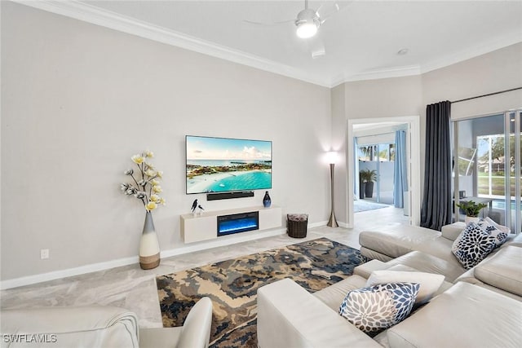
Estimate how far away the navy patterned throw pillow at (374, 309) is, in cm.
103.1
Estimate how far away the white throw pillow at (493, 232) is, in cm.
199.2
